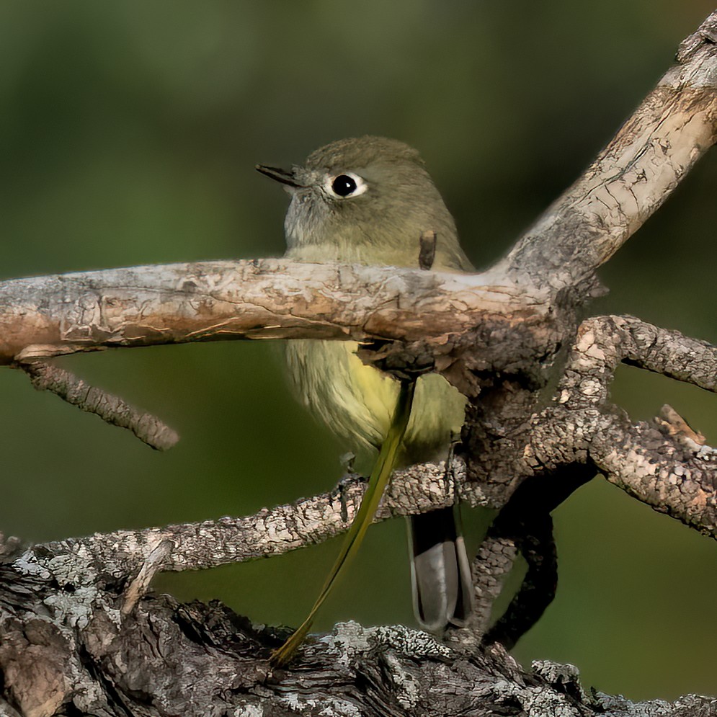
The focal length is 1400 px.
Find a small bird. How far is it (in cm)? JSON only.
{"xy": [354, 392], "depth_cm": 32.0}
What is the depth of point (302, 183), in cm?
34.4
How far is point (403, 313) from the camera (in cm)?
22.4
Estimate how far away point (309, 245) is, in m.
0.34
